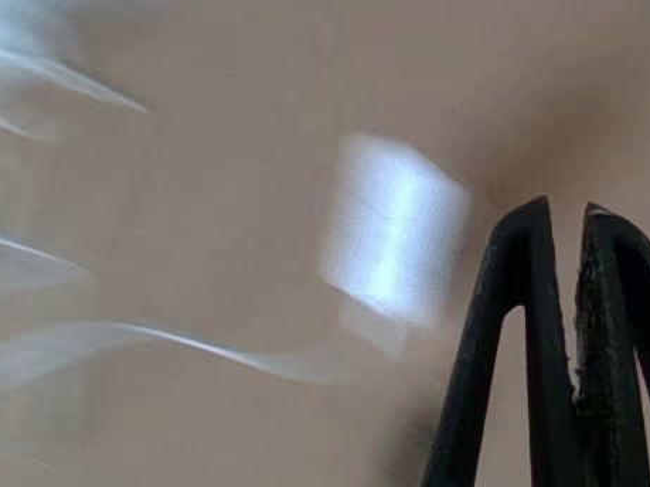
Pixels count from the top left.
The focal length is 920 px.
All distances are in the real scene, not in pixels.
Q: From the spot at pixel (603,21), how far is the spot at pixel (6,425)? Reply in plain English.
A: Estimated: 34.2 centimeters.
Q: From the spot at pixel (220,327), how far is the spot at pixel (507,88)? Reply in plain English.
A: Estimated: 17.7 centimeters.
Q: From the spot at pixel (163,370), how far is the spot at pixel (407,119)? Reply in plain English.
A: Estimated: 16.3 centimeters.
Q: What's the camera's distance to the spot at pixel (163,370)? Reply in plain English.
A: The spot at pixel (163,370) sits about 43.4 centimeters away.
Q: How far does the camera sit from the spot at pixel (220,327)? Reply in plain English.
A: Around 43.3 centimeters.
